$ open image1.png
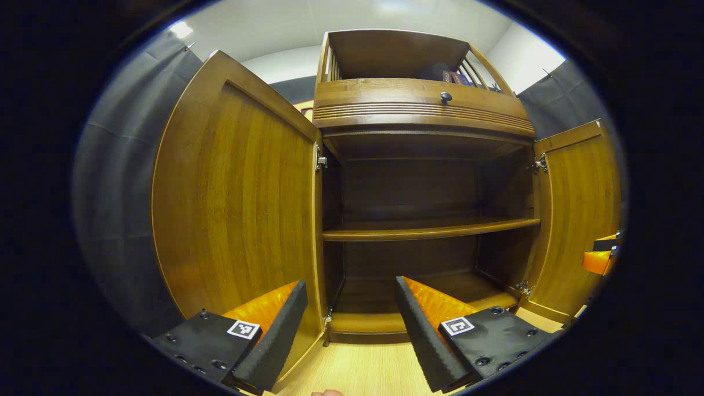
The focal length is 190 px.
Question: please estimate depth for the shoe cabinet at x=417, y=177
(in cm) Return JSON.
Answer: {"result_cm": 61.8}

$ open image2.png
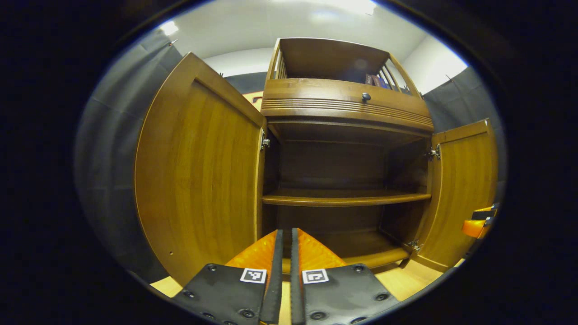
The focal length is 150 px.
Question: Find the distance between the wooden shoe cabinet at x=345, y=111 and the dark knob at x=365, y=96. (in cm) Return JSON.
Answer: {"result_cm": 8.6}

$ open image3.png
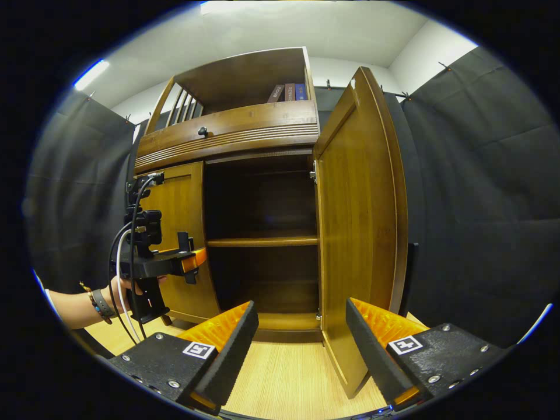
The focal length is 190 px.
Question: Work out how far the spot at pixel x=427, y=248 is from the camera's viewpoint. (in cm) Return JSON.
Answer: {"result_cm": 77.1}

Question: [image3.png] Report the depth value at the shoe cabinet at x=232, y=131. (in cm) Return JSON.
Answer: {"result_cm": 39.6}

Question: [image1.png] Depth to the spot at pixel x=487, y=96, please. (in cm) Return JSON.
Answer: {"result_cm": 30.1}

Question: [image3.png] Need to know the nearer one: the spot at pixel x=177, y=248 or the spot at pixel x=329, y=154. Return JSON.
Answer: {"result": "spot at pixel x=329, y=154"}

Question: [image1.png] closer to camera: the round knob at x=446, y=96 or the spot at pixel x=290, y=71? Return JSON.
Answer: {"result": "round knob at x=446, y=96"}

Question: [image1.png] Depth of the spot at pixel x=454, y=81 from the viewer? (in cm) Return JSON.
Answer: {"result_cm": 47.7}

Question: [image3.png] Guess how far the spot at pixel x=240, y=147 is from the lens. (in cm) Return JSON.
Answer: {"result_cm": 38.8}

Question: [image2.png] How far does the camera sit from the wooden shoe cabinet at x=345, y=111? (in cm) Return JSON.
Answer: {"result_cm": 33.2}

